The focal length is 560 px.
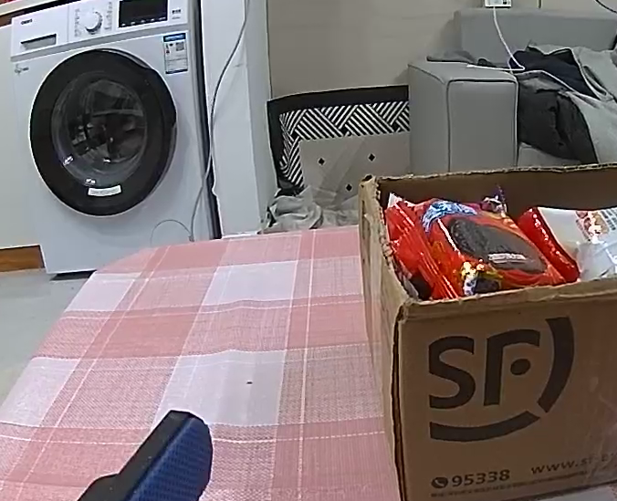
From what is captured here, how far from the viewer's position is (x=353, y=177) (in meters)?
2.488

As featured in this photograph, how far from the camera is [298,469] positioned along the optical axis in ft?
0.990

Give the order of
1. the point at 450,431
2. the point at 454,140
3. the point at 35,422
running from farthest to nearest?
the point at 454,140 > the point at 35,422 > the point at 450,431

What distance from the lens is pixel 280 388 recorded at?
382 millimetres

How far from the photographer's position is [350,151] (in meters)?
2.443

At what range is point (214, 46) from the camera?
1856 millimetres

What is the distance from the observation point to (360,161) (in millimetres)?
2455

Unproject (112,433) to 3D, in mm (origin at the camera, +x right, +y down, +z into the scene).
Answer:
(-136, 118, 347)

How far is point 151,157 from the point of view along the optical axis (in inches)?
73.91

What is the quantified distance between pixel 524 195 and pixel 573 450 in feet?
0.640

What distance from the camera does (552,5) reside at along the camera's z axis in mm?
2082

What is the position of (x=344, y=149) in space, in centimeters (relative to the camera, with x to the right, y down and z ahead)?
(15.1, -44.3, 244.1)

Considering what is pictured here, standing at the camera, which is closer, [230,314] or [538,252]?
[538,252]

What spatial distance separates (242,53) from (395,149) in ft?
2.814

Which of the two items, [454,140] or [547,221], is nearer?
[547,221]

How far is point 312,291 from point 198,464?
41.0 cm

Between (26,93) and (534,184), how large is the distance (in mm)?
1954

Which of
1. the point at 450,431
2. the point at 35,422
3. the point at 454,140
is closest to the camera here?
the point at 450,431

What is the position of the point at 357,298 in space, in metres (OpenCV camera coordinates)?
(0.043, 0.043, 0.496)

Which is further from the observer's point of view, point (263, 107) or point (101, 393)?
point (263, 107)

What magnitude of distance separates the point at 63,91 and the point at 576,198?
73.12 inches

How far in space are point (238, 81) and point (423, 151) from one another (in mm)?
760

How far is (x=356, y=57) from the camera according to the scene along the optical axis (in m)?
2.279
